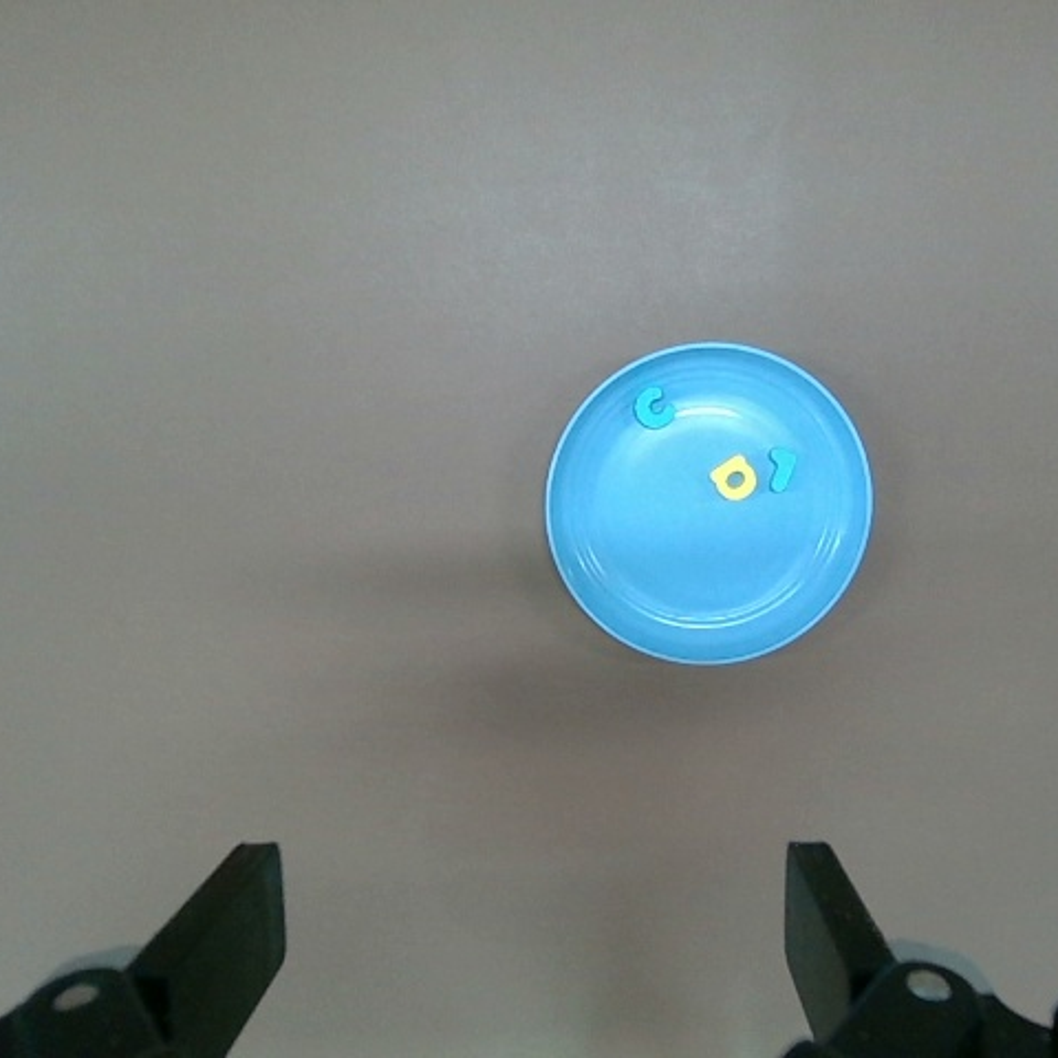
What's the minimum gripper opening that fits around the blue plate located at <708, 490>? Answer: 19.6 cm.
